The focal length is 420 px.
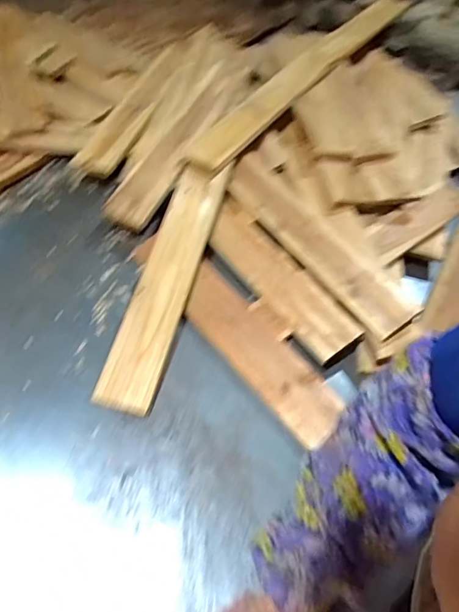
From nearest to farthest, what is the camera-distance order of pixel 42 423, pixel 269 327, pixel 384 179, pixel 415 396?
pixel 415 396 < pixel 42 423 < pixel 269 327 < pixel 384 179

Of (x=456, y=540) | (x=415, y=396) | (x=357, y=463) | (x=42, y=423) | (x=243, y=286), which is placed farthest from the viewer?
(x=243, y=286)

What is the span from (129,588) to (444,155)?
1.003 metres

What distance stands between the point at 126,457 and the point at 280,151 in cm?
63.2

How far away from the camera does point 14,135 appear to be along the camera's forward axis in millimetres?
821

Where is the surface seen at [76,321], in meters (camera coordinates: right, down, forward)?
(-0.237, 0.024, 0.659)

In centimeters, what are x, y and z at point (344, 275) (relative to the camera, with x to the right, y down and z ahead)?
(18.3, -4.9, 67.7)

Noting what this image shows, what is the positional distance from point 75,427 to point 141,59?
3.213 feet

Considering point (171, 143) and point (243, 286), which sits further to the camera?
point (171, 143)

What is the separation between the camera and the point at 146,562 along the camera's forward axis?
49.1 cm

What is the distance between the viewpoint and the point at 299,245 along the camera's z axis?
0.712 m

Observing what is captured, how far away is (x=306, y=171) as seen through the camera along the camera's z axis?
2.682 ft

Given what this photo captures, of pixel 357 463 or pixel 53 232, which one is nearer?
pixel 357 463

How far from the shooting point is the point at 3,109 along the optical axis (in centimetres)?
85.0

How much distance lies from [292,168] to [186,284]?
1.116ft

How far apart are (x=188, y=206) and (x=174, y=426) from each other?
14.18 inches

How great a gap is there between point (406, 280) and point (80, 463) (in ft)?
2.021

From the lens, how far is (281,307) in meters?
0.667

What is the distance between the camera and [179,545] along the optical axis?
19.71 inches

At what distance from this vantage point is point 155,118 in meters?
0.812

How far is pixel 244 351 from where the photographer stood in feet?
2.074

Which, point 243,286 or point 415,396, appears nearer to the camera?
point 415,396

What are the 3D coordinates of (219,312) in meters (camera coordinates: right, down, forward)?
(-0.015, 0.010, 0.654)
